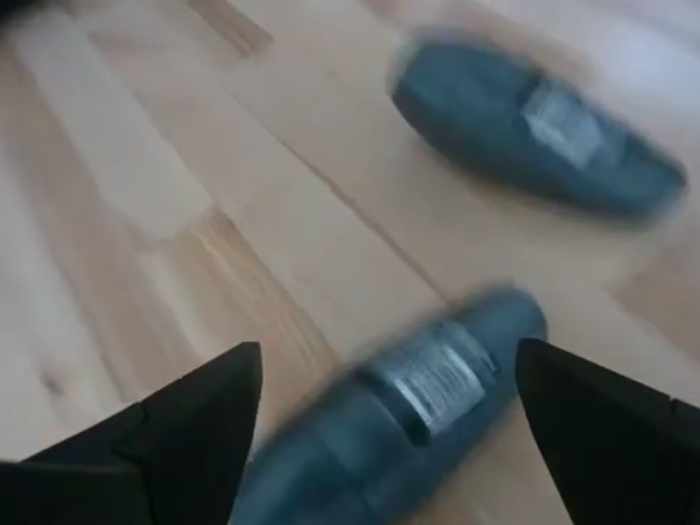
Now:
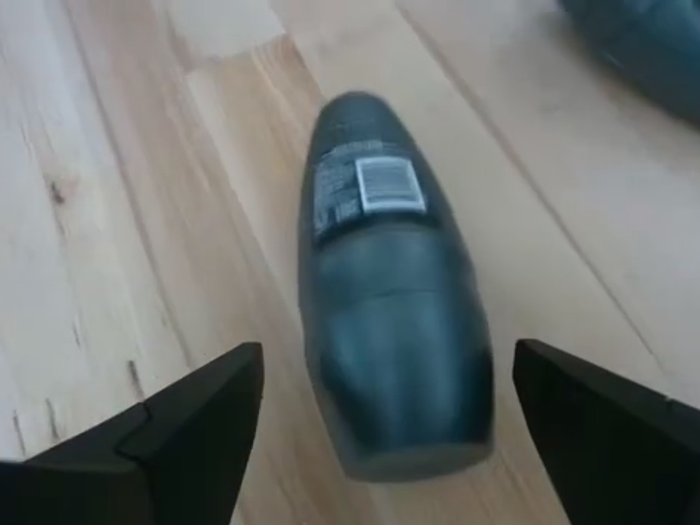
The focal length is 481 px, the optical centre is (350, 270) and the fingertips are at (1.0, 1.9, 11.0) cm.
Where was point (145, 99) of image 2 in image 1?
[112, 285]
